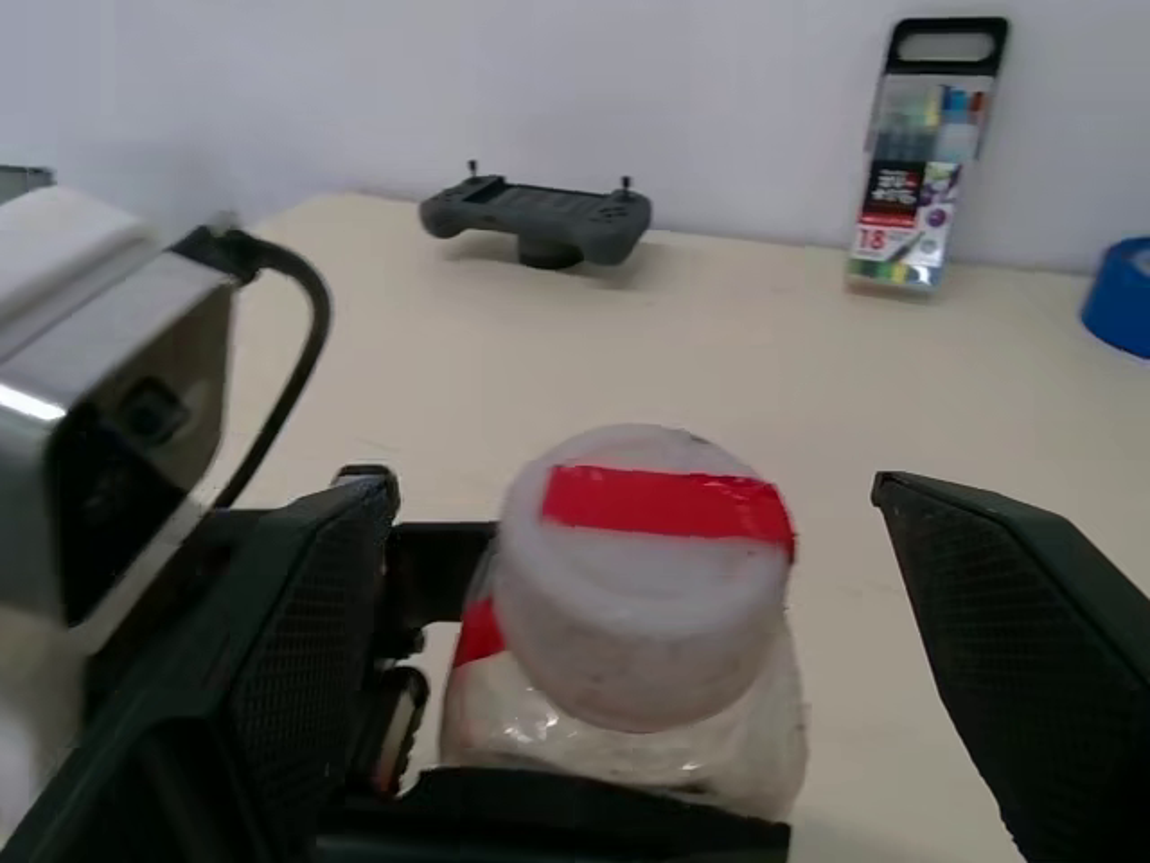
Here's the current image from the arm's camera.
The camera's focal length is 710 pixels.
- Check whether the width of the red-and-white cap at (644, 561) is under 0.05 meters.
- yep
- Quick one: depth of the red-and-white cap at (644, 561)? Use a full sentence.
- The camera sees the red-and-white cap at (644, 561) at a depth of 3.5 inches.
